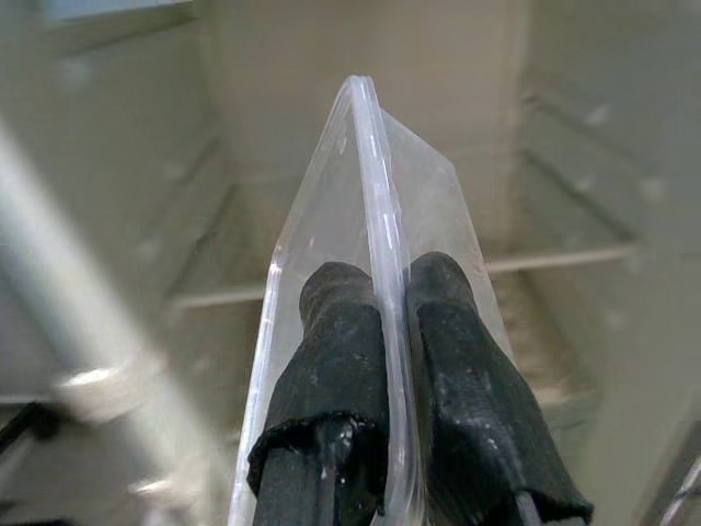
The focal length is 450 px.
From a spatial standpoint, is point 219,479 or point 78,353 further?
point 219,479

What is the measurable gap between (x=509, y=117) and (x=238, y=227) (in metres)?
0.328

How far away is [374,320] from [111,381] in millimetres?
257

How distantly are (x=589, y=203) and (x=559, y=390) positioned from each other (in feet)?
0.581

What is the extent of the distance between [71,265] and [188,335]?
0.140 meters

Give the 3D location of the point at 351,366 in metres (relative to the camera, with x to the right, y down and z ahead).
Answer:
(0.000, 0.015, 0.061)

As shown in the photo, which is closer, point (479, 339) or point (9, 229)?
point (479, 339)

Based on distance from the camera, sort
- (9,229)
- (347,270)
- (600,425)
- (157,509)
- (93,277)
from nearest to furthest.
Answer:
1. (347,270)
2. (9,229)
3. (93,277)
4. (157,509)
5. (600,425)

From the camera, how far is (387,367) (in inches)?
2.65

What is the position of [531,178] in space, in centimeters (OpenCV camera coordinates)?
(20.3, -8.7, 49.7)

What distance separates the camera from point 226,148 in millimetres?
487

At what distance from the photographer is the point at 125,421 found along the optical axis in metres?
0.281

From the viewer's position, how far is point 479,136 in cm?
50.4

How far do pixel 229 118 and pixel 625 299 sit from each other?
1.402 feet

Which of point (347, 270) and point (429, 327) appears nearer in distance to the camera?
point (429, 327)

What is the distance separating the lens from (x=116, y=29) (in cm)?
30.3

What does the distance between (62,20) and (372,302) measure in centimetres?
25.6

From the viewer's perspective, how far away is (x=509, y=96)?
1.582ft

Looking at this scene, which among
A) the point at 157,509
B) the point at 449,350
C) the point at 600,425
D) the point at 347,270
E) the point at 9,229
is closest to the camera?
the point at 449,350

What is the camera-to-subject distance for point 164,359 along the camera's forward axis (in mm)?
326

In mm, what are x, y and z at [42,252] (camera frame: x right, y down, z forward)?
(-156, -1, 221)

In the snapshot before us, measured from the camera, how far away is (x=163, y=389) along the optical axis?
322mm

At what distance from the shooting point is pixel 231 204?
48.4cm
